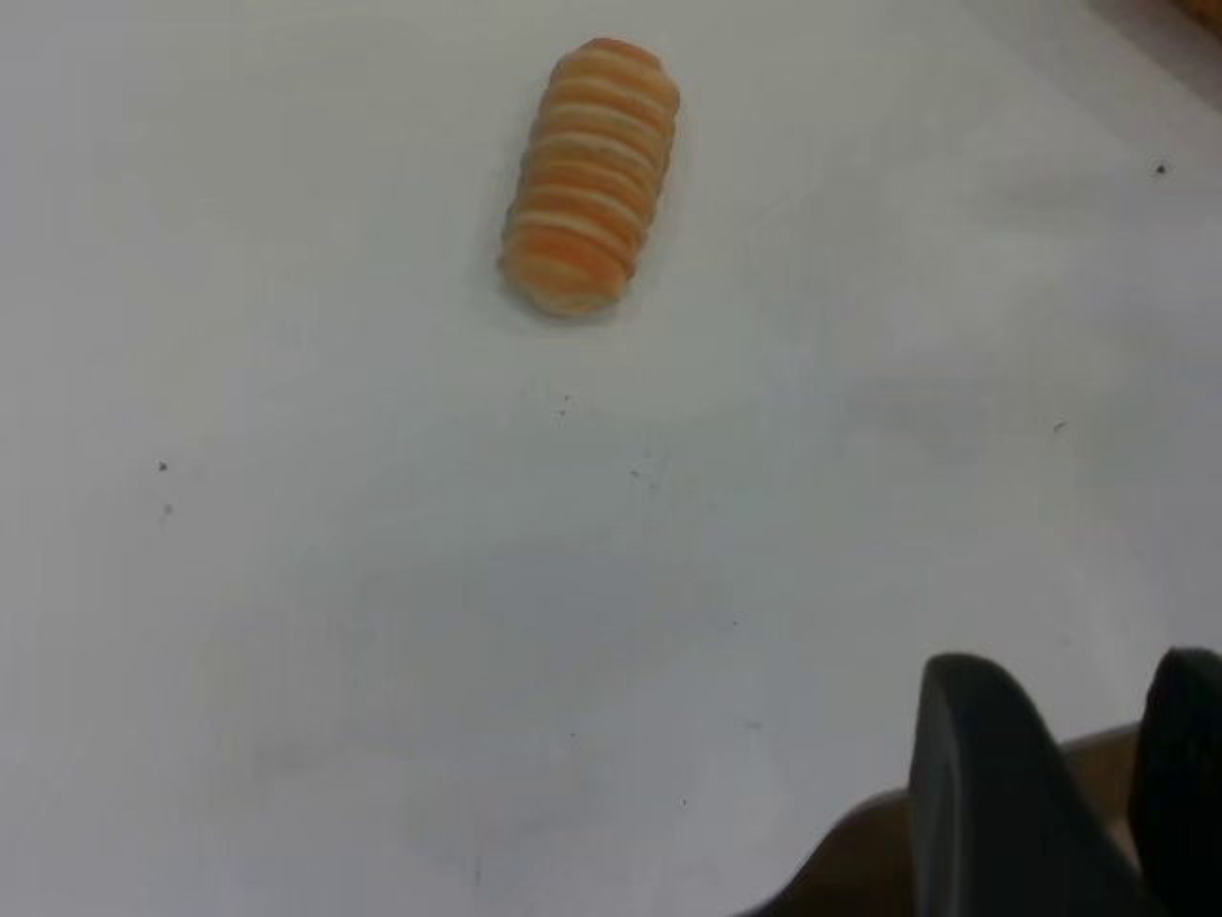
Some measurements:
How wide does the bread measure? Tell me briefly.
The bread: about 0.064 m.
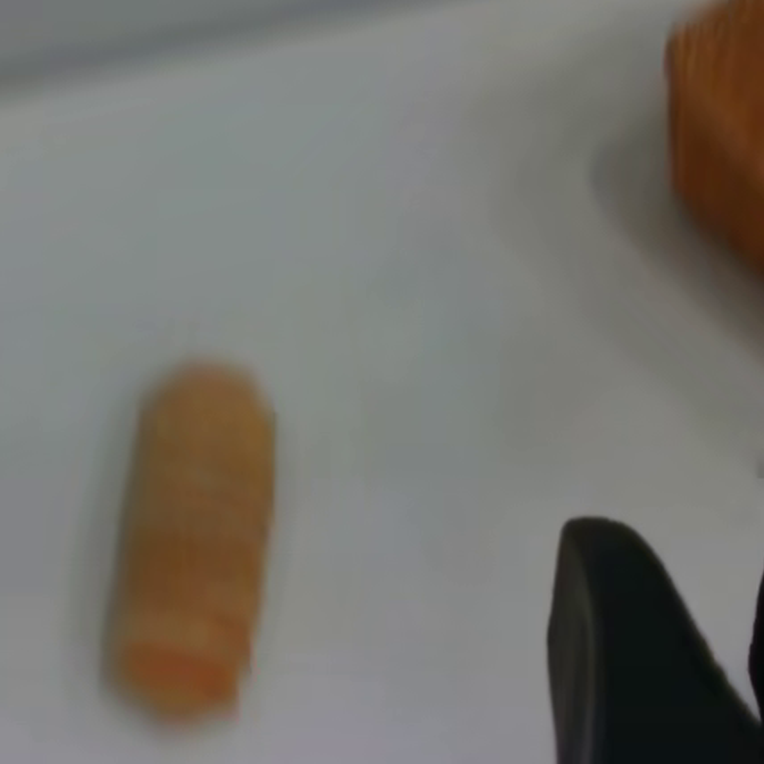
How wide does the long bread measure? Tell me briefly.
The long bread: about 0.060 m.
